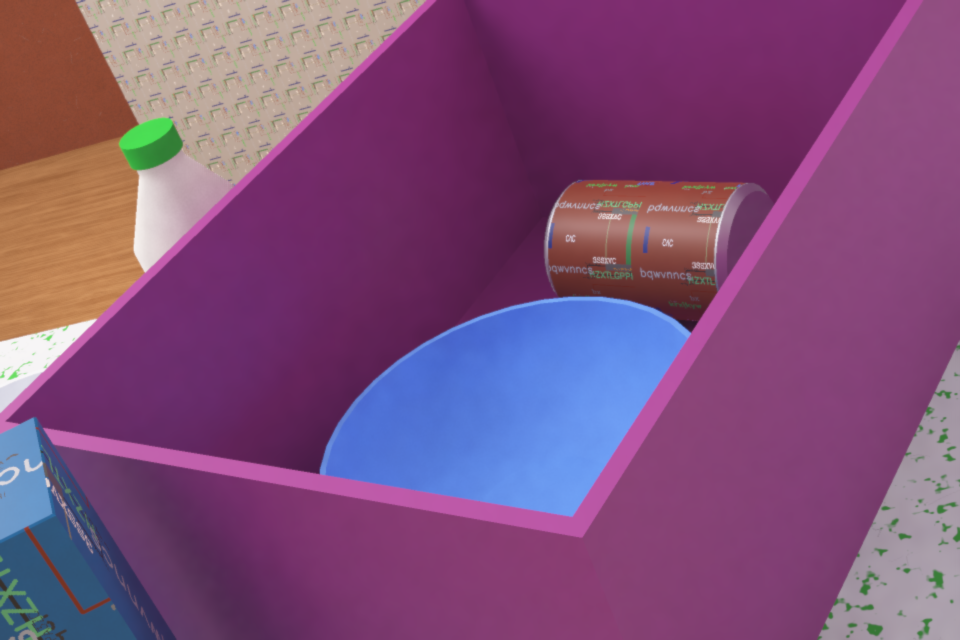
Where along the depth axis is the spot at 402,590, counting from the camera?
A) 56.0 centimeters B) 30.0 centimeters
A)
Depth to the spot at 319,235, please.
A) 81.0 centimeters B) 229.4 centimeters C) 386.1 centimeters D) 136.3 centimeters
A)
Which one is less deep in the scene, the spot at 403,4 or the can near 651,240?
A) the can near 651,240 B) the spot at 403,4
A)
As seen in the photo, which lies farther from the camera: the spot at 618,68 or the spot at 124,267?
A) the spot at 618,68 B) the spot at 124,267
B)
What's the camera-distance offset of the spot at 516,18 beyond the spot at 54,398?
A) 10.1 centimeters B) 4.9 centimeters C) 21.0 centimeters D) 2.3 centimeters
C)
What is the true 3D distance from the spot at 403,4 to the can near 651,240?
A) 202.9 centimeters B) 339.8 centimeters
A)
